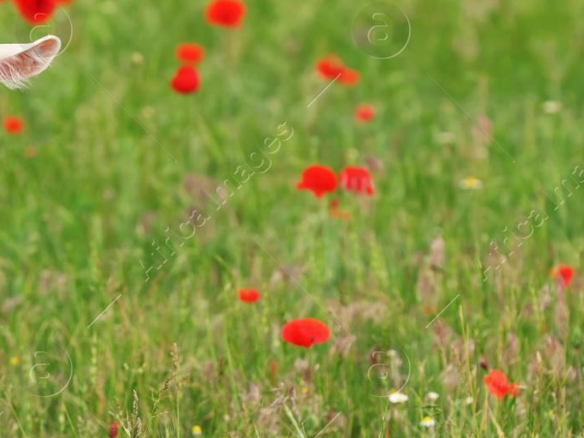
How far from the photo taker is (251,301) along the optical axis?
824cm

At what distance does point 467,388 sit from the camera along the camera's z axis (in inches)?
282

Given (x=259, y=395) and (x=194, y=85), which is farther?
(x=194, y=85)

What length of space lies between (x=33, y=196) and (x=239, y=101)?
2.27 metres

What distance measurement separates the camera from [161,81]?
41.2 ft

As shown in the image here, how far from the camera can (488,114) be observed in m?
12.5

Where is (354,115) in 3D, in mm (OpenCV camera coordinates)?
(281, -466, 12221)

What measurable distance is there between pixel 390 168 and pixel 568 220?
3.57 feet

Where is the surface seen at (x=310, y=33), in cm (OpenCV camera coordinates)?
(10, -95, 1398)

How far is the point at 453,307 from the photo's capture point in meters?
8.72

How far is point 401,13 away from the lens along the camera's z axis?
568 inches

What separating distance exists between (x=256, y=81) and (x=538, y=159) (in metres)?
1.82

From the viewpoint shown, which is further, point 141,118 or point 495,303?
point 141,118

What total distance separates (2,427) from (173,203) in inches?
109

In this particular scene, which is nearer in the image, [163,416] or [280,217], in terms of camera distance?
[163,416]

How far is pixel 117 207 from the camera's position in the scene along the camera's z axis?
1028 cm

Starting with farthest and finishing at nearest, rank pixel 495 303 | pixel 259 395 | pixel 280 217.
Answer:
pixel 280 217 → pixel 495 303 → pixel 259 395

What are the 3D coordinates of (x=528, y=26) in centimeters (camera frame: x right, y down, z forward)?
(122, -100, 1410)

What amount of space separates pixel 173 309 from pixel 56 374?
1.83 ft

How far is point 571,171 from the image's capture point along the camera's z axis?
11.0 metres

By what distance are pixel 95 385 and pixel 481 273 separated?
156 centimetres

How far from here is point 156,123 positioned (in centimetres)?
1155

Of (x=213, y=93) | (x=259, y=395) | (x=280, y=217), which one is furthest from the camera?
(x=213, y=93)
